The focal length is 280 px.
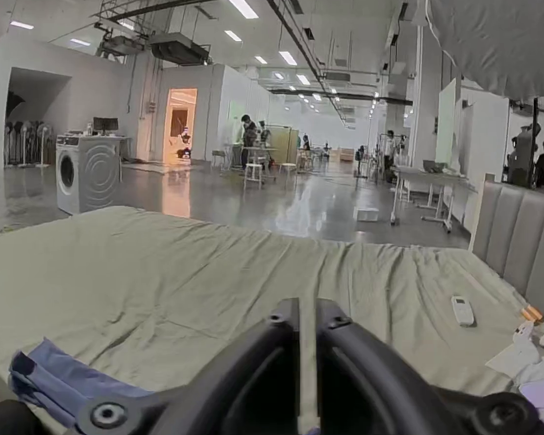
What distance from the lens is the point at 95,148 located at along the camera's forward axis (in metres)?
2.499

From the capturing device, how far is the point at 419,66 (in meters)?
5.068

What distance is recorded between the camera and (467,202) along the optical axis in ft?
9.810

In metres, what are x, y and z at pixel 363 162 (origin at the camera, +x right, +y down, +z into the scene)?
(2.482, -1.476, 7.138)

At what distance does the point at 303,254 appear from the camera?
107.0 cm

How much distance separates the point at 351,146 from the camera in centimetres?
732.9

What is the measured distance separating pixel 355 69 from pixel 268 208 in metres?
6.281

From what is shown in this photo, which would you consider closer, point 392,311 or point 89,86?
point 392,311

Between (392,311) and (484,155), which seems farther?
(484,155)

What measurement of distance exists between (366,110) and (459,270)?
23.865 feet

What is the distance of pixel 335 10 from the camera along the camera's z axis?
6.306 metres

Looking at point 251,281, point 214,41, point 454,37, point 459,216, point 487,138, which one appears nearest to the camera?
point 251,281

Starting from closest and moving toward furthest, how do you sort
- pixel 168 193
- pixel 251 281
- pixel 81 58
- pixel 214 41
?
pixel 251 281
pixel 168 193
pixel 81 58
pixel 214 41

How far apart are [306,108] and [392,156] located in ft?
9.275

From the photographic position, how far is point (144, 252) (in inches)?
37.75

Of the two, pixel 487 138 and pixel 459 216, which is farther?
pixel 459 216

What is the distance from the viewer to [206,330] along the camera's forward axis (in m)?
0.596

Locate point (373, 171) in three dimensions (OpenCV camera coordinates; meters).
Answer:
(2.720, -1.224, 7.075)

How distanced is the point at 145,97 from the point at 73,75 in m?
2.324

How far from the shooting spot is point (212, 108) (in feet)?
23.839

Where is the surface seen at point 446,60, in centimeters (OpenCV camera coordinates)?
(393.3, -355.3, 478.0)

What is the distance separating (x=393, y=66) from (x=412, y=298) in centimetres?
793.0

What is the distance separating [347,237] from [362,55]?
7.210 meters
